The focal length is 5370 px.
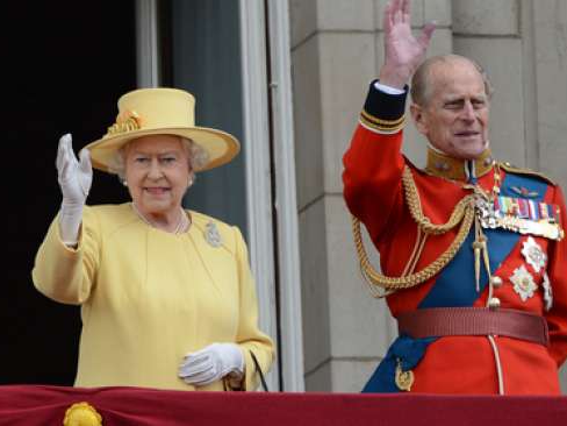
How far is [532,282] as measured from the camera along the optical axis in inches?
641

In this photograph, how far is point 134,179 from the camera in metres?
16.1

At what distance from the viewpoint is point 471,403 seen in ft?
48.0

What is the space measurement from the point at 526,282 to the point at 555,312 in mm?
416

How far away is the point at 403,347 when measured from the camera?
16.1 metres

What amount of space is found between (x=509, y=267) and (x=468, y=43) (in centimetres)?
499

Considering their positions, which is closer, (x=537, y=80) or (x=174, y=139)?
(x=174, y=139)

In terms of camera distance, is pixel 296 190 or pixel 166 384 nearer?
pixel 166 384

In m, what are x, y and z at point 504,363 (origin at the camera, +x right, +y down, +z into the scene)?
(0.65, 0.44, 15.85)

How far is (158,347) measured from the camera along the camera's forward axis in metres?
15.6

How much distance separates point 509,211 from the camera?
16.5m

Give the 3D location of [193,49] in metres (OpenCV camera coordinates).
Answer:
(-0.36, -0.65, 21.25)

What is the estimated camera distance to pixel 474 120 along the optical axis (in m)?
16.2

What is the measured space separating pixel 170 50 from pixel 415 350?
18.8 ft

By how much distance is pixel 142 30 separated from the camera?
71.2 feet

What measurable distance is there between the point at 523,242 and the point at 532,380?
2.13ft

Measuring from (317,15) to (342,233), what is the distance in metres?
0.92

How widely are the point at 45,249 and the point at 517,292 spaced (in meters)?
1.59

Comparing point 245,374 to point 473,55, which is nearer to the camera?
point 245,374

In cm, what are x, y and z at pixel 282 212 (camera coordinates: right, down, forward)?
(0, 0, 2039)

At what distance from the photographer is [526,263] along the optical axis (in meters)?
16.3
